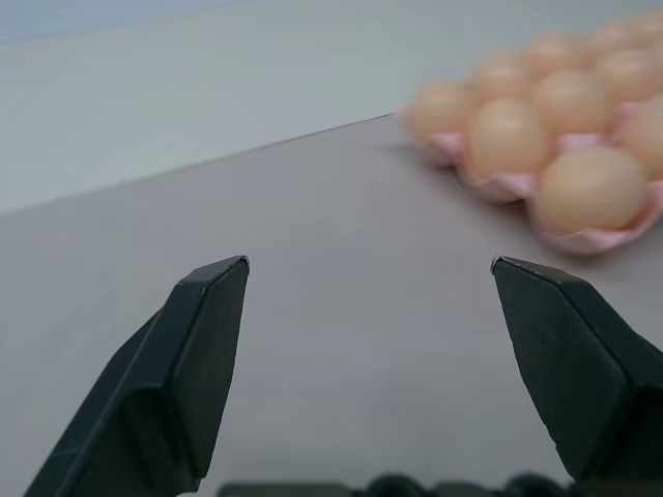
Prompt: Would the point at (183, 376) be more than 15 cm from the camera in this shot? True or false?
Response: False.

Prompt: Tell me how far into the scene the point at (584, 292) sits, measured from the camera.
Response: 7.4 cm.

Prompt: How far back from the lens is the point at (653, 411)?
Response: 5.9 cm.

